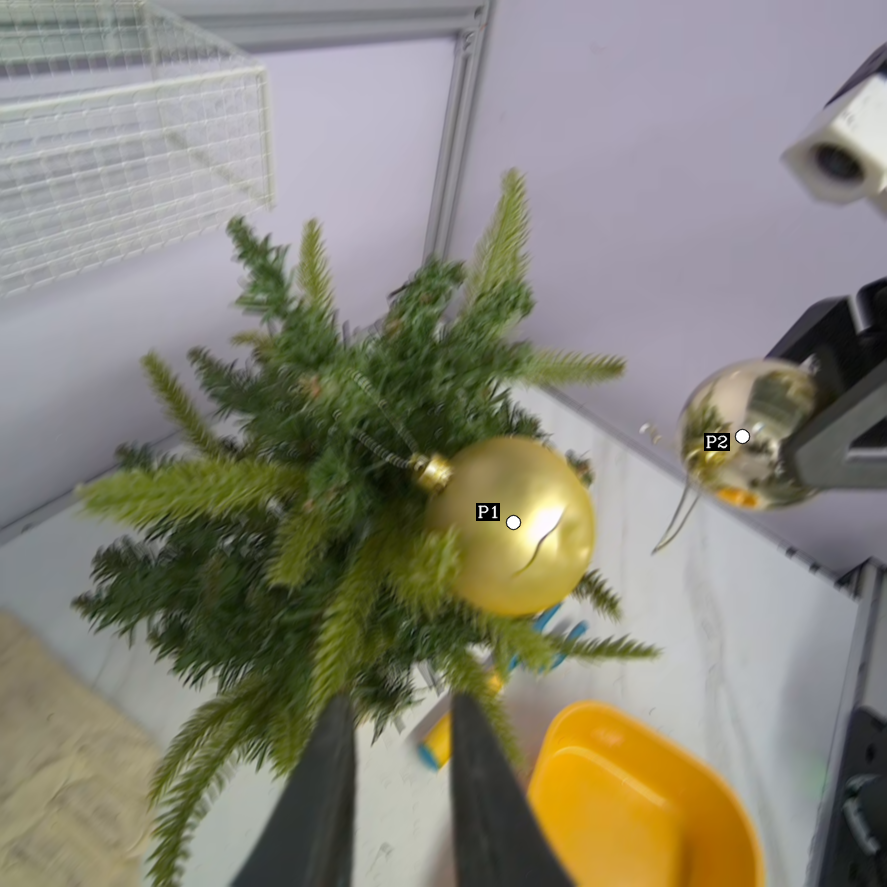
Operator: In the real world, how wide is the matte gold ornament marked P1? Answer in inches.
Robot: About 1.8 inches, judging by the image.
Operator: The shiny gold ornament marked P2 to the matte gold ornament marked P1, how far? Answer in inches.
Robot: Estimated: 4.5 inches.
